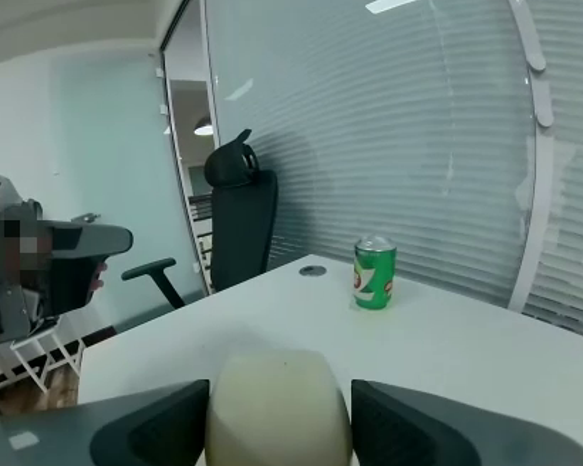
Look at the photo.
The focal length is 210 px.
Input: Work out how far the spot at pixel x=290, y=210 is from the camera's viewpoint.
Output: 30.0in
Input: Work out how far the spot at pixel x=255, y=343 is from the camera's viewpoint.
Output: 11.0in
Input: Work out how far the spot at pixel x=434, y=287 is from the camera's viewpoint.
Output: 15.0in
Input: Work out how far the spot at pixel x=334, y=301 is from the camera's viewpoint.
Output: 14.7in
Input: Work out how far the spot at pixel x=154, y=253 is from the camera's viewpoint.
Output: 64.9in
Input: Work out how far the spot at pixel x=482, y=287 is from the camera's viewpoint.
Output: 13.9in
